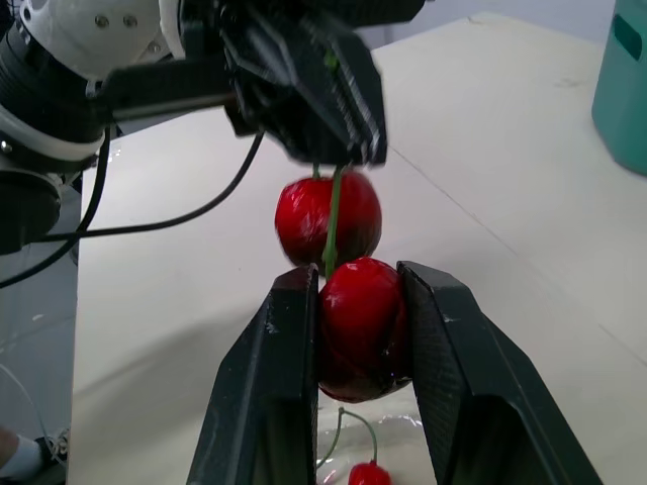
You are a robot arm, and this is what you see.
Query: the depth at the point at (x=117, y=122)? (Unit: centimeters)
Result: 12.4 centimeters.
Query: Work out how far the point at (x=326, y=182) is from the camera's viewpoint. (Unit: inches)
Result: 4.0 inches.
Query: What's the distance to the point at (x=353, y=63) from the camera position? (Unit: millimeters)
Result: 82 millimeters.
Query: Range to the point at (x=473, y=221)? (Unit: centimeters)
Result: 37.2 centimeters.
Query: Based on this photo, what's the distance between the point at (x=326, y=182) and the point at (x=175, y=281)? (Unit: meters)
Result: 0.325 meters.
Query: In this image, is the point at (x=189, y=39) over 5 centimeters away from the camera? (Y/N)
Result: Y.
